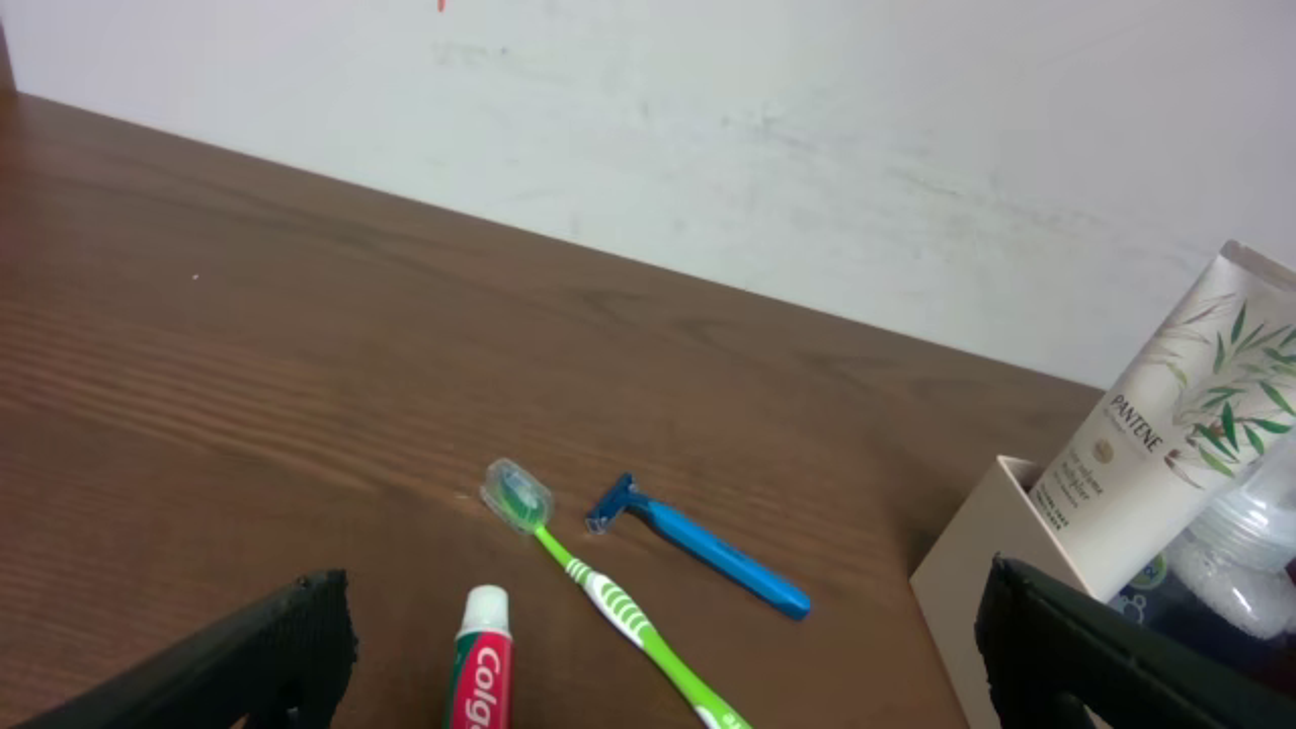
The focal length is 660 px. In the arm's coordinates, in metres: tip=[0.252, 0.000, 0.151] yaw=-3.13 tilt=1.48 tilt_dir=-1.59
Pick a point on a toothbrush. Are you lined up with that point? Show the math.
Toothbrush: at (515, 495)
Where the gripper would land if lowered straight down: below the image
Error right in the image: about -0.023 m
Error up in the image: about 0.172 m
Image right, in the arm's axes = (cos(yaw), sin(yaw)) = (cos(-3.13), sin(-3.13)) = (-1.000, -0.012)
Image up, in the arm's axes = (-sin(yaw), cos(yaw)) = (0.012, -1.000)
Move = error right * image right + error up * image up = -0.023 * (-1.000, -0.012) + 0.172 * (0.012, -1.000) = (0.025, -0.172) m
Target = tip + move = (0.252, 0.000) + (0.025, -0.172) = (0.277, -0.172) m
Length of the move = sqrt(0.025^2 + (-0.172)^2) = 0.174 m
Lined up (within 0.02 m)? 0.174 >= 0.02, so no
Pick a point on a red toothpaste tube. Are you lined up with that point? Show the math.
Red toothpaste tube: at (482, 640)
Where the gripper would land if lowered straight down: below the image
Error right in the image: about -0.021 m
Error up in the image: about 0.087 m
Image right, in the arm's axes = (cos(yaw), sin(yaw)) = (cos(-3.13), sin(-3.13)) = (-1.000, -0.012)
Image up, in the arm's axes = (-sin(yaw), cos(yaw)) = (0.012, -1.000)
Move = error right * image right + error up * image up = -0.021 * (-1.000, -0.012) + 0.087 * (0.012, -1.000) = (0.022, -0.087) m
Target = tip + move = (0.252, 0.000) + (0.022, -0.087) = (0.274, -0.087) m
Length of the move = sqrt(0.022^2 + (-0.087)^2) = 0.090 m
Lined up (within 0.02 m)? 0.090 >= 0.02, so no
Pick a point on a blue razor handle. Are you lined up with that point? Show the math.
Blue razor handle: at (740, 568)
Where the gripper would land if lowered straight down: below the image
Error right in the image: about 0.090 m
Error up in the image: about 0.156 m
Image right, in the arm's axes = (cos(yaw), sin(yaw)) = (cos(-3.13), sin(-3.13)) = (-1.000, -0.012)
Image up, in the arm's axes = (-sin(yaw), cos(yaw)) = (0.012, -1.000)
Move = error right * image right + error up * image up = 0.090 * (-1.000, -0.012) + 0.156 * (0.012, -1.000) = (-0.088, -0.157) m
Target = tip + move = (0.252, 0.000) + (-0.088, -0.157) = (0.164, -0.157) m
Length of the move = sqrt((-0.088)^2 + (-0.157)^2) = 0.180 m
Lined up (within 0.02 m)? 0.180 >= 0.02, so no
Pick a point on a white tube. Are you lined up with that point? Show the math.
White tube: at (1195, 412)
Where the gripper would land if lowered straight down: below the image
Error right in the image: about 0.213 m
Error up in the image: about 0.135 m
Image right, in the arm's axes = (cos(yaw), sin(yaw)) = (cos(-3.13), sin(-3.13)) = (-1.000, -0.012)
Image up, in the arm's axes = (-sin(yaw), cos(yaw)) = (0.012, -1.000)
Move = error right * image right + error up * image up = 0.213 * (-1.000, -0.012) + 0.135 * (0.012, -1.000) = (-0.211, -0.138) m
Target = tip + move = (0.252, 0.000) + (-0.211, -0.138) = (0.041, -0.138) m
Length of the move = sqrt((-0.211)^2 + (-0.138)^2) = 0.252 m
Lined up (within 0.02 m)? 0.252 >= 0.02, so no
